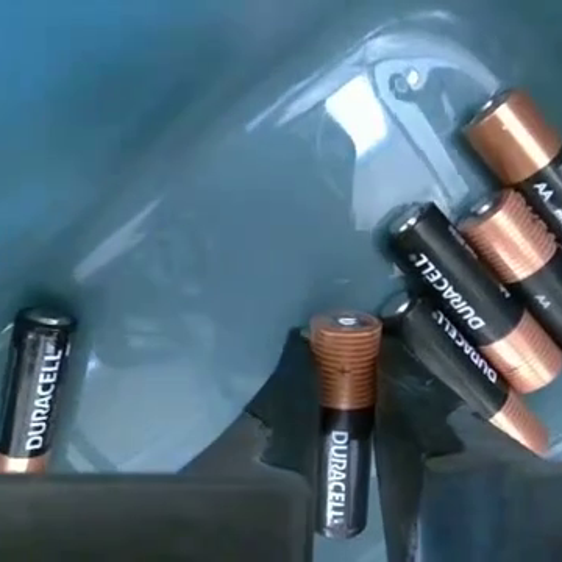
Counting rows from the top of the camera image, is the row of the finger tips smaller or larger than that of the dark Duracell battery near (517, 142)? larger
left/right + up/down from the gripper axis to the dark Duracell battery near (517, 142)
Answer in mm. 38 mm right / 47 mm up
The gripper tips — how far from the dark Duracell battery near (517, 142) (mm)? 61 mm
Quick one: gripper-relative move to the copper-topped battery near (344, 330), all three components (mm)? 2 mm right / 15 mm up / 9 mm back
